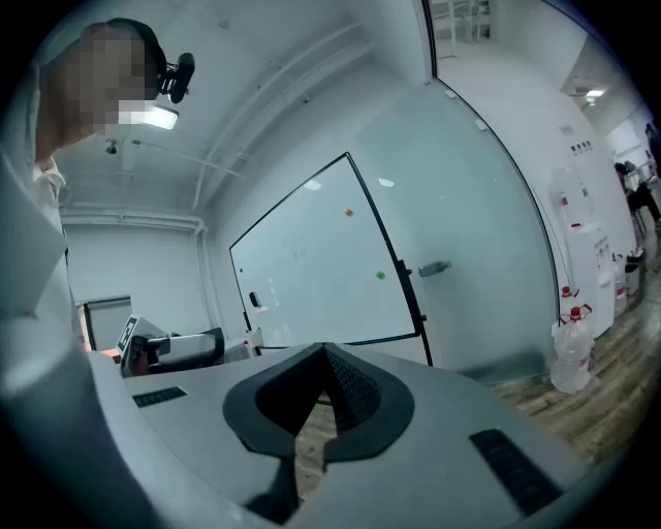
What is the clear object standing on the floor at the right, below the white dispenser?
a large plastic water bottle
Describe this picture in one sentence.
A fisheye view of a white-walled room shows a whiteboard, a frosted glass panel, a dark gripper-like part in the foreground, and a person with a blurred face at the left.
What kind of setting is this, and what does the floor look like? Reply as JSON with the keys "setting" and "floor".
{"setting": "indoor office or workspace", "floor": "wood-look planks"}
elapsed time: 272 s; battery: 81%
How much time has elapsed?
272 s
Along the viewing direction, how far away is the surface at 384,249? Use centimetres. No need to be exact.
63
